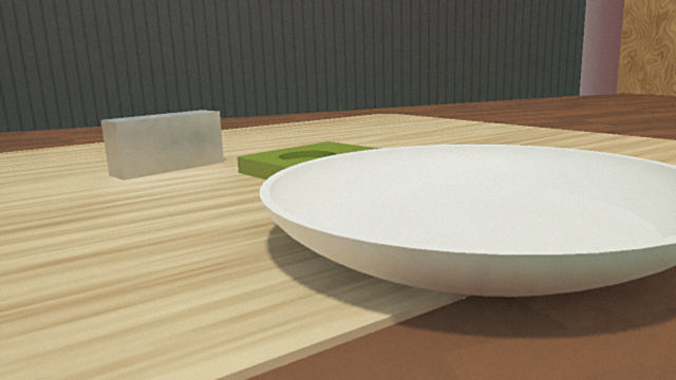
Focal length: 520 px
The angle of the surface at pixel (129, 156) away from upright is 0°.
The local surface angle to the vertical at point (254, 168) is 0°.
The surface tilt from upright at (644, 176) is 35°.
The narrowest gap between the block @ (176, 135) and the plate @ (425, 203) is 12.8 cm.
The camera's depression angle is 14°.
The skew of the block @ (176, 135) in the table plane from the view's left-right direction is 44°.
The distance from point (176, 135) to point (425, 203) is 17.6 cm.
